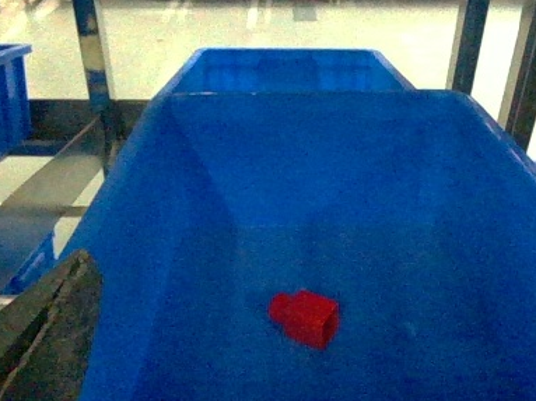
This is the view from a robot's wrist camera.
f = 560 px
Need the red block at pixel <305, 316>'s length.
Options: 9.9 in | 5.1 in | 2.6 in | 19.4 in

2.6 in

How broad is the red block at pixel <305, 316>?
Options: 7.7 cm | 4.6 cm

4.6 cm

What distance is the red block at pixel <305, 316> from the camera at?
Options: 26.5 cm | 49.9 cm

49.9 cm

